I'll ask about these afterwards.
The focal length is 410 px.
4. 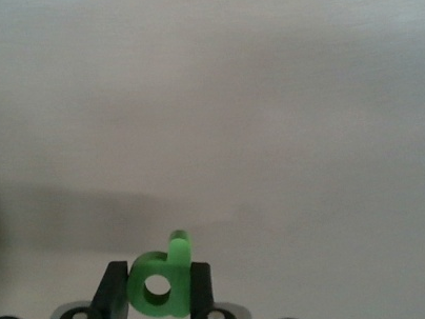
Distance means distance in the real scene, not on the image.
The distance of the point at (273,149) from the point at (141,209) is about three inches.
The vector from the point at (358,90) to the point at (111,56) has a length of four inches.
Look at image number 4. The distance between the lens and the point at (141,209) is eight inches.
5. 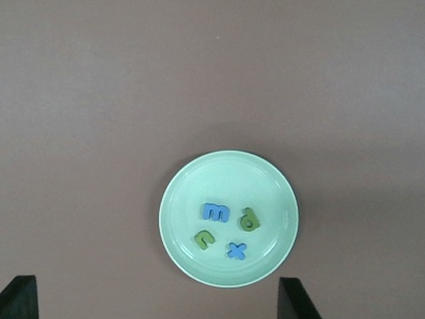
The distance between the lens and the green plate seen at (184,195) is twenty-four inches.
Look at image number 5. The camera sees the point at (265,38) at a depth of twenty-three inches.
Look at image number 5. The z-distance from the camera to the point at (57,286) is twenty-four inches.
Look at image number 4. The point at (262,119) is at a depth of seven inches.
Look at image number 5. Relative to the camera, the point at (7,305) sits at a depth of five inches.
